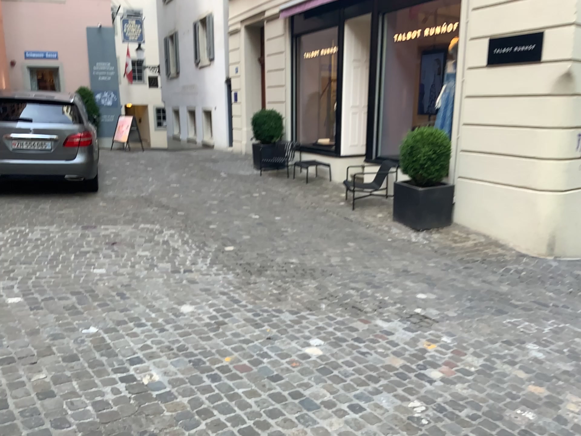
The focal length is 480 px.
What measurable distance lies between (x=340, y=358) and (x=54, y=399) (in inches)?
64.2

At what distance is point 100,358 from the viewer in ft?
9.13

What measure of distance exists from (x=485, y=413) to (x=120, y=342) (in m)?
2.15

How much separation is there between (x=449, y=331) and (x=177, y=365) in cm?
206

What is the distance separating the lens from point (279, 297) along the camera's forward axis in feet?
13.3

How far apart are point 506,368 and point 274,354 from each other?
1.51 m

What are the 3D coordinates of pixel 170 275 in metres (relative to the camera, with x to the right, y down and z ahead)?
(-1.04, 0.51, 4.39)

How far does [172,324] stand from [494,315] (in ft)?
8.78

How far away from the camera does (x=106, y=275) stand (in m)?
4.22

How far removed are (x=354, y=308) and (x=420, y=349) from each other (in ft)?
2.51

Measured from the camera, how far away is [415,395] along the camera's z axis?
8.90 feet

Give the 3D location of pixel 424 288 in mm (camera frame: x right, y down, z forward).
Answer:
(1354, 684, 4727)

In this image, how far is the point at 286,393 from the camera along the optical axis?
260 cm

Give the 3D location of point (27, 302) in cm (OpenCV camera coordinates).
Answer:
(-186, 60, 349)

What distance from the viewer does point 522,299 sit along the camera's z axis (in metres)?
4.70

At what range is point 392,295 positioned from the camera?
4410mm

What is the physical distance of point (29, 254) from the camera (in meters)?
4.65

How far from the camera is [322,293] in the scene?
4.28 metres
